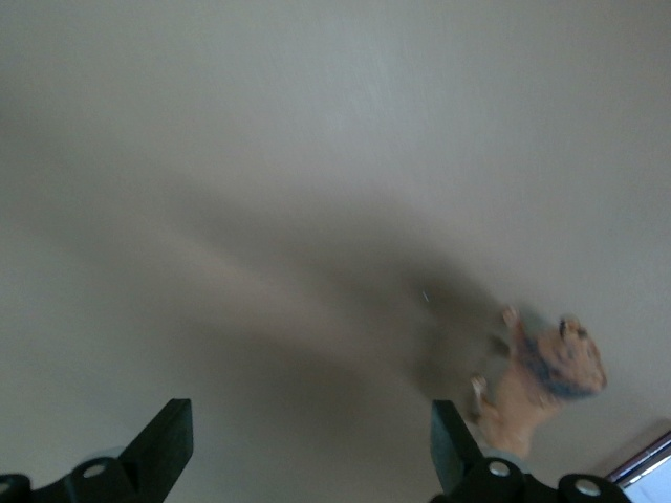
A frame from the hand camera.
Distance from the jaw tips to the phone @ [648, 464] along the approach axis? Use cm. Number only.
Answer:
9.5
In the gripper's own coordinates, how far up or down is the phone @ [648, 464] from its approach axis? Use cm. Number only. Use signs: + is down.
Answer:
8.4
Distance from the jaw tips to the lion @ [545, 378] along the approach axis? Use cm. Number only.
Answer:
3.9
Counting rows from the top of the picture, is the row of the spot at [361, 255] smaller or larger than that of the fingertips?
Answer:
smaller
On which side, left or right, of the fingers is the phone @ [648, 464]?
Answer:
right
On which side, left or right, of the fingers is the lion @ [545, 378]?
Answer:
right
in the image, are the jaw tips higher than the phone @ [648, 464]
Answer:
yes
